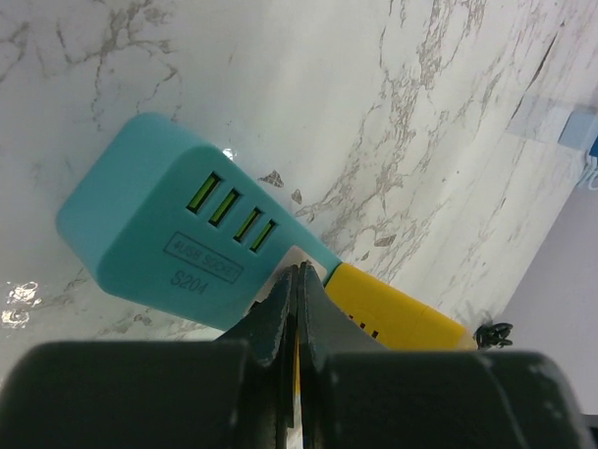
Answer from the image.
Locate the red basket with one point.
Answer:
Red basket not found.
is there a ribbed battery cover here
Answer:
No.
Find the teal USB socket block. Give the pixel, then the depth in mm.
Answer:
(x=168, y=236), 105 mm
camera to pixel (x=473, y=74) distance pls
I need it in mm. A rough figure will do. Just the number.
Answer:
253
